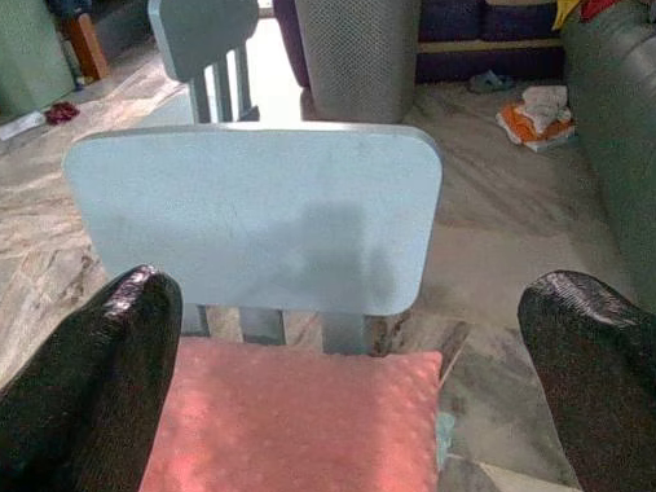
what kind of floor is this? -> Grey-brown marble-look floor, indoors
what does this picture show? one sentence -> A gripper's view of a small blue chair with a pink cushion on it, in a room with another blue chair, a grey basket and a dark sofa.
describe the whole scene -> A light blue chair with a pink cushion on its seat sits between two dark gripper fingers, with a similar blue chair behind it. The floor is marble-look, with a tall grey perforated basket at the back and a dark sofa along the right side. Some orange and white cloth-like items lie on the floor near the sofa.
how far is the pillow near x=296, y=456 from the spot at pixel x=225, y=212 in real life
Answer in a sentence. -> The vector from the spot at pixel x=225, y=212 to the pillow near x=296, y=456 has a length of 22.6 cm.
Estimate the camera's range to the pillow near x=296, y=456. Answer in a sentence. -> The camera sees the pillow near x=296, y=456 at a depth of 42.1 cm.
